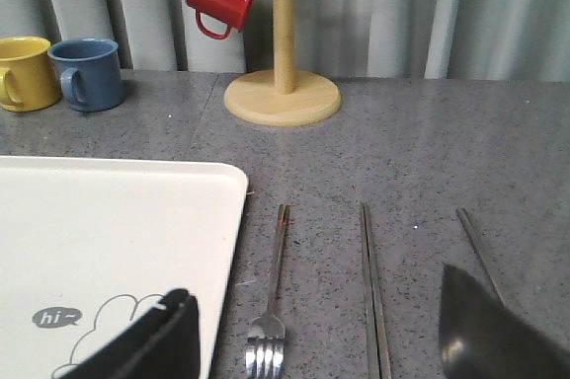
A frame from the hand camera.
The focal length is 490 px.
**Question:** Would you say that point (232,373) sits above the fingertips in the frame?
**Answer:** Nope.

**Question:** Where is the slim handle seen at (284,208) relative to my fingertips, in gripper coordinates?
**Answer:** Left by 31mm, down by 100mm, forward by 303mm.

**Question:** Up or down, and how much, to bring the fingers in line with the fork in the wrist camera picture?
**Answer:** Down by 127mm.

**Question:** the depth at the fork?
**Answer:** 312mm.

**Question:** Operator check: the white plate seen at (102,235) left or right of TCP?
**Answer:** Left.

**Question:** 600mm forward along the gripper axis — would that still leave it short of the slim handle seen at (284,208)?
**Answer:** Nope.

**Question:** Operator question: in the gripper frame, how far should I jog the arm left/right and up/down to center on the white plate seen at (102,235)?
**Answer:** Left by 177mm, down by 106mm.

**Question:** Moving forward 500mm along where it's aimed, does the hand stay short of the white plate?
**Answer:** Nope.

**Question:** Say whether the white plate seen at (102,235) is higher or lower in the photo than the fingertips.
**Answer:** Higher.

